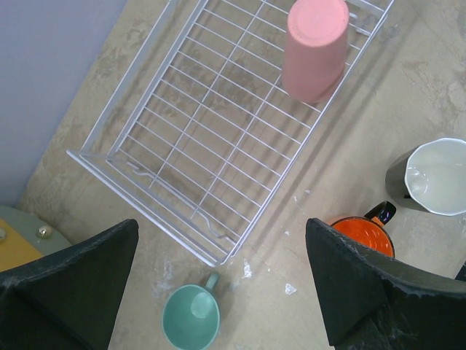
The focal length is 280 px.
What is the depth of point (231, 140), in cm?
47.1
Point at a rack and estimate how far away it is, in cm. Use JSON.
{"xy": [204, 149], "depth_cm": 48.0}
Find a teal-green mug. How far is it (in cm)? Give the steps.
Pixel: (191, 311)
Edge pixels: (164, 311), (218, 311)
Size in pixels = 218 − 164 = 54 px
Physical size ≈ 8.2 cm
Depth = focal length × physical size / size in pixels = 280 × 8.2 / 54 = 42.5 cm
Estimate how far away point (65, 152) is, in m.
0.539
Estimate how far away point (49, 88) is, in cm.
49.7
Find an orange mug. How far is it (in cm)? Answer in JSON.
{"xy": [366, 230], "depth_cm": 34.8}
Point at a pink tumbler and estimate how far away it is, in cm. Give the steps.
Pixel: (313, 69)
Edge pixels: (285, 47), (346, 53)
Size in pixels = √((346 − 285)² + (53 − 47)²) = 61 px
Physical size ≈ 7.0 cm
Depth = focal length × physical size / size in pixels = 280 × 7.0 / 61 = 32.1 cm
